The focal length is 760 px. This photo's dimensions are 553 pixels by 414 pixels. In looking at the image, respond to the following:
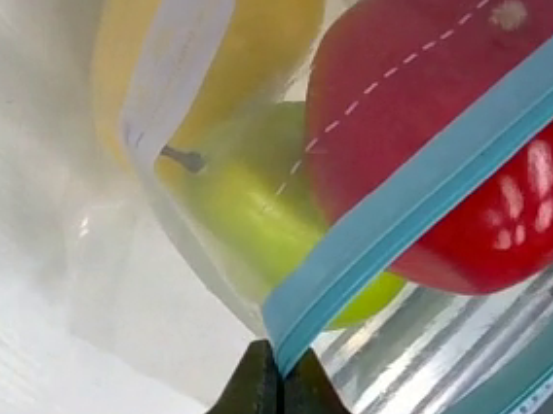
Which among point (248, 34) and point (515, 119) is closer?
point (515, 119)

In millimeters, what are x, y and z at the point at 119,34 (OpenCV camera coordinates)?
(-57, -63, 285)

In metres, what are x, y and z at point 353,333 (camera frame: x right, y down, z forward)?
(0.042, 0.069, 0.405)

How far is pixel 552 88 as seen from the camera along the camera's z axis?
0.135 meters

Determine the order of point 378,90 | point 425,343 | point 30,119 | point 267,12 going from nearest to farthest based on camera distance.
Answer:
1. point 378,90
2. point 267,12
3. point 30,119
4. point 425,343

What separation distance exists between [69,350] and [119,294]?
0.033 m

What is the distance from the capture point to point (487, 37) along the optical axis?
0.152 metres

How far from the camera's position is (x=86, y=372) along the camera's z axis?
337 millimetres

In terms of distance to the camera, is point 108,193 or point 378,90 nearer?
point 378,90

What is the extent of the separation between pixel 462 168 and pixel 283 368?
4.6cm

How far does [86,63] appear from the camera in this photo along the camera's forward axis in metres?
0.298

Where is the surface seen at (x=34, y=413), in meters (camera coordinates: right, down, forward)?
(-0.107, 0.091, 0.332)

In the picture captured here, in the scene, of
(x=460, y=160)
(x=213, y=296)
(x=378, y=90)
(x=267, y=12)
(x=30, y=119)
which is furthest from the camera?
(x=213, y=296)

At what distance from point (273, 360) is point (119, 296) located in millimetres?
218

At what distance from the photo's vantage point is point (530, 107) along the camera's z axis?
13.3 centimetres

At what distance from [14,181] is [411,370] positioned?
24.7cm

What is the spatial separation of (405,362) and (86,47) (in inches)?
9.75

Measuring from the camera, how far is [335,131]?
16.9 cm

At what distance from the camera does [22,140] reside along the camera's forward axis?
296 mm

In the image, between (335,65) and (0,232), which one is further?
(0,232)

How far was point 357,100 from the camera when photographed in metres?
0.165

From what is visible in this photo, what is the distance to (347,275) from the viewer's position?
0.418 feet

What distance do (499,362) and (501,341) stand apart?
0.014 m
